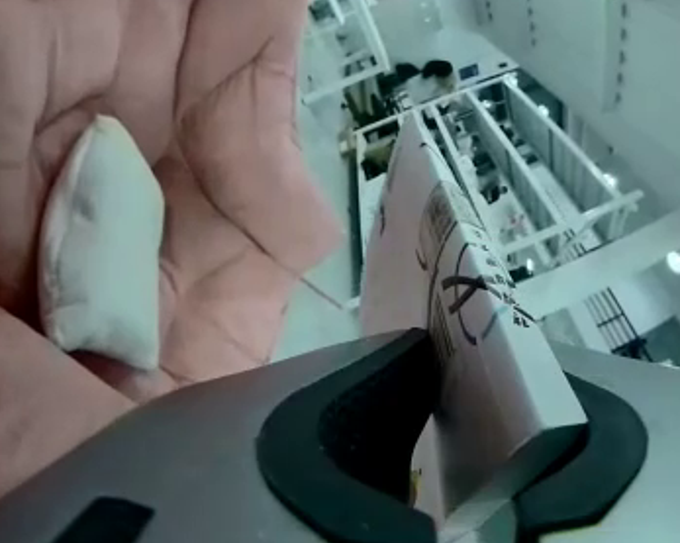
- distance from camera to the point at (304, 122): 207.0 cm.
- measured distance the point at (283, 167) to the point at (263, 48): 19.9 cm.
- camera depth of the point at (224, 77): 39.1 cm.
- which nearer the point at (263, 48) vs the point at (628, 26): The point at (263, 48).
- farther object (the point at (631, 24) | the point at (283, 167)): The point at (631, 24).
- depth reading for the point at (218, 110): 42.0 cm.
